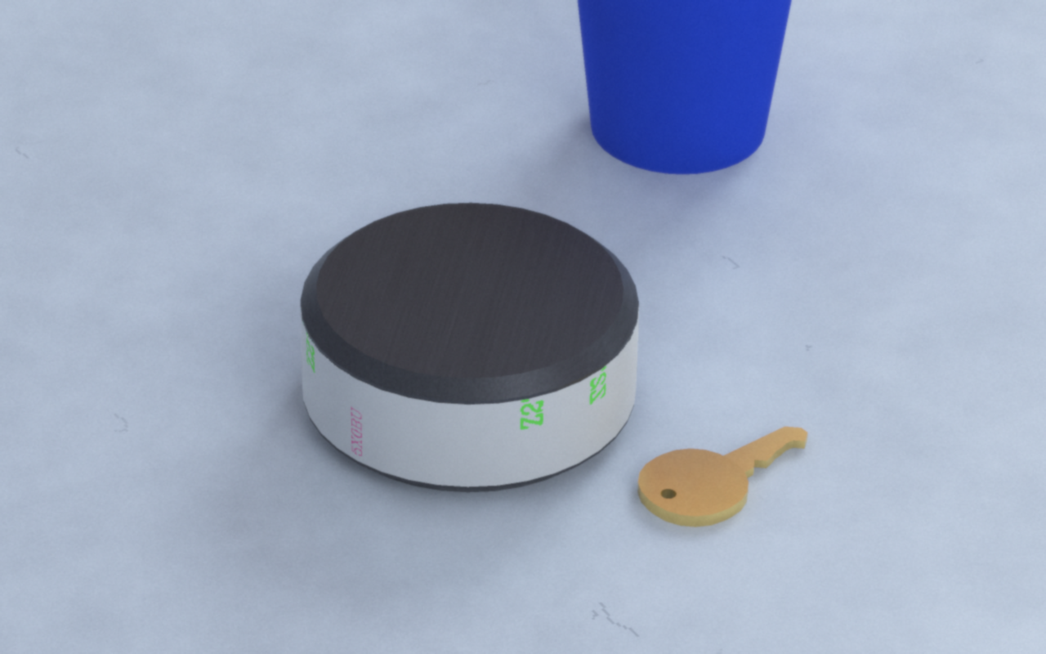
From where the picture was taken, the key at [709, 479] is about 37.1 inches away.
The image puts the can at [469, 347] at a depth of 36.7 inches.
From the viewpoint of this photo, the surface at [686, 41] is 40.5 inches away.
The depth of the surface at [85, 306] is 39.5 inches.
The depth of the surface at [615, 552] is 36.3 inches.
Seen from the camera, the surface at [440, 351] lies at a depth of 36.6 inches.
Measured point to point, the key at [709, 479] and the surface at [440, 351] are 2.9 inches apart.
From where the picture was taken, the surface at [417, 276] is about 37.6 inches away.
